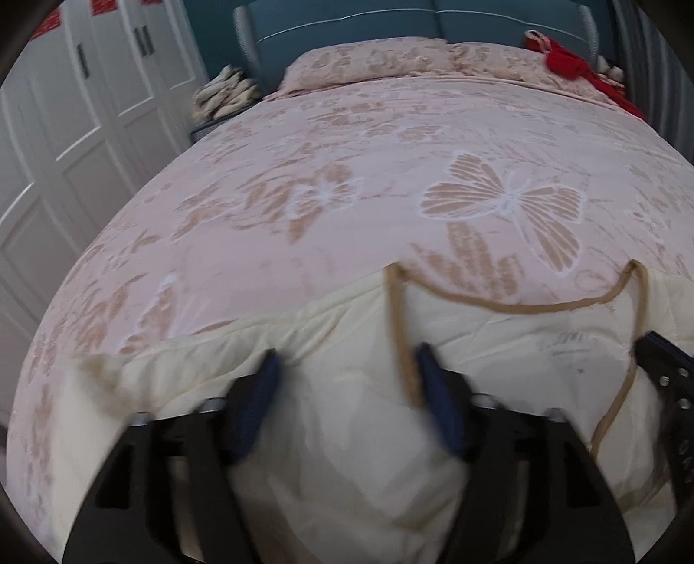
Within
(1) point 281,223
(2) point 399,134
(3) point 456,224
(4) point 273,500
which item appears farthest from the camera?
(2) point 399,134

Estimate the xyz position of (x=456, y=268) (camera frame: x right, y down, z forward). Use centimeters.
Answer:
(6.1, -0.7, 13.9)

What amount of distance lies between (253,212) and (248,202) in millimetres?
25

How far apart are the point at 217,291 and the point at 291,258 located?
0.056 metres

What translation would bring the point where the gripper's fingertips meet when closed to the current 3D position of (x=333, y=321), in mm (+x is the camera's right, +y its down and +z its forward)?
(-6, -15, 2)

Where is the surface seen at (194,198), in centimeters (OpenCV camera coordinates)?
(-19.6, -10.7, 29.4)

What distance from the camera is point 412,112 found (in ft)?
1.173

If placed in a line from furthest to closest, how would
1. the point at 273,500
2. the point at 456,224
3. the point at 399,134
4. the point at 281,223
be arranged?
the point at 399,134 → the point at 281,223 → the point at 456,224 → the point at 273,500

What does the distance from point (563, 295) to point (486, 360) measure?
0.208ft

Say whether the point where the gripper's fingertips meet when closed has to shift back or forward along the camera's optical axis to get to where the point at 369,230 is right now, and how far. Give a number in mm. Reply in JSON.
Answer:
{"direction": "forward", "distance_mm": 44}

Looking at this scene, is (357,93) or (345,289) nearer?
(345,289)

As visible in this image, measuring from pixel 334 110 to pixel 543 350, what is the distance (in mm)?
527

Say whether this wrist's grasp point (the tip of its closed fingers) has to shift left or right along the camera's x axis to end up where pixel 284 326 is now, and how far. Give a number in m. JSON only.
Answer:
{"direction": "left", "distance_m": 0.032}

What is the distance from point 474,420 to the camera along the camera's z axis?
68 millimetres

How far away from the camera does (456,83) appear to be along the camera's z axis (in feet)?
1.785

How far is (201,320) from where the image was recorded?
0.501 feet

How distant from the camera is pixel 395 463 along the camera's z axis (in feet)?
0.274

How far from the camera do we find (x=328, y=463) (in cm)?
8.8

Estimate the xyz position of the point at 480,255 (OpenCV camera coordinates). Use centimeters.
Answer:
(7.8, -1.5, 14.1)

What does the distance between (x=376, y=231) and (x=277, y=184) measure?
139 mm

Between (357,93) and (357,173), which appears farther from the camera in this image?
(357,93)

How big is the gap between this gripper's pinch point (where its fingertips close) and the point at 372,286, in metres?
0.036

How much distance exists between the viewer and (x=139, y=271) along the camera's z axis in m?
0.213

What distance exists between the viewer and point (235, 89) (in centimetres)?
105.3

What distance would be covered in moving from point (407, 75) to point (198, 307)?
951 millimetres

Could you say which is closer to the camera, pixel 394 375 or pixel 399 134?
pixel 394 375

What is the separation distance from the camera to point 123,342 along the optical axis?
0.502 ft
